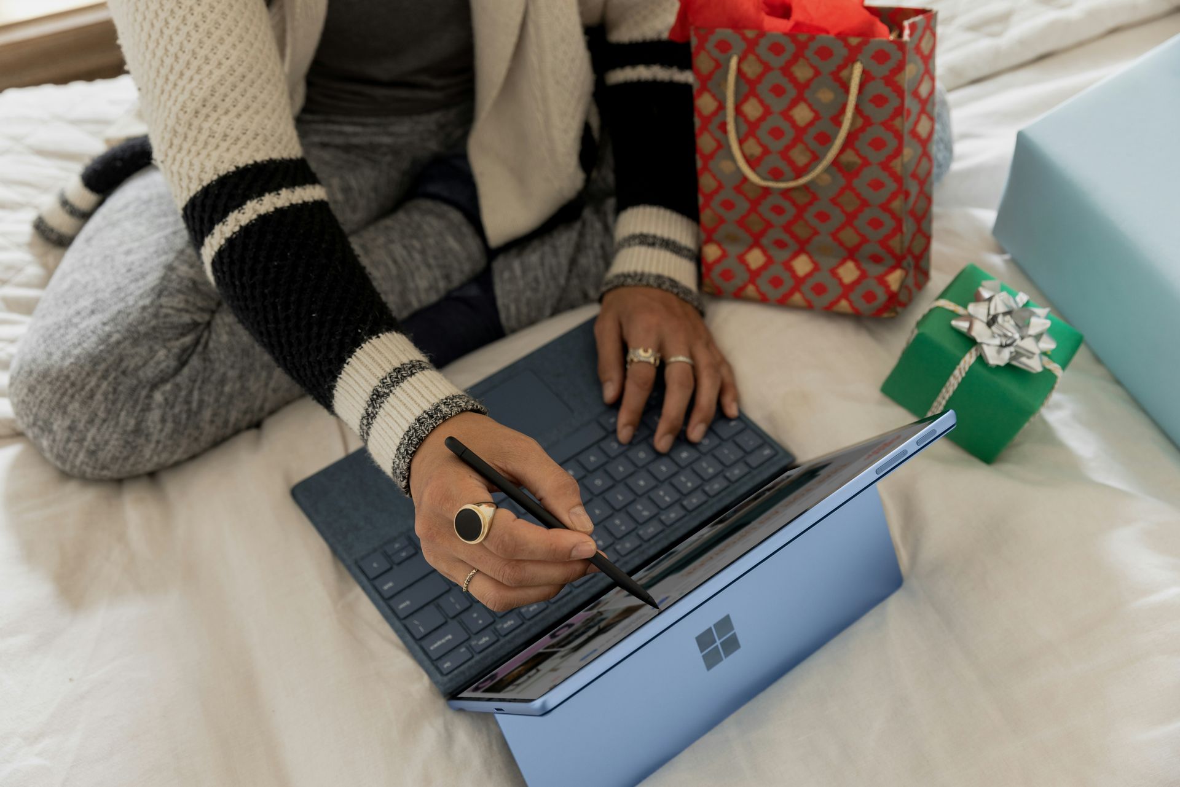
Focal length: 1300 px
How wide is the red patterned gift bag, so I know how far to open the claw? Answer in meters. Answer: 0.186 m.
How long do you think the surface pen is? Answer in meters. Answer: 0.146 m.
Ignore everything else; how wide is the green wrapped gift box seen at x=969, y=366? Answer in meters. Answer: 0.118 m.
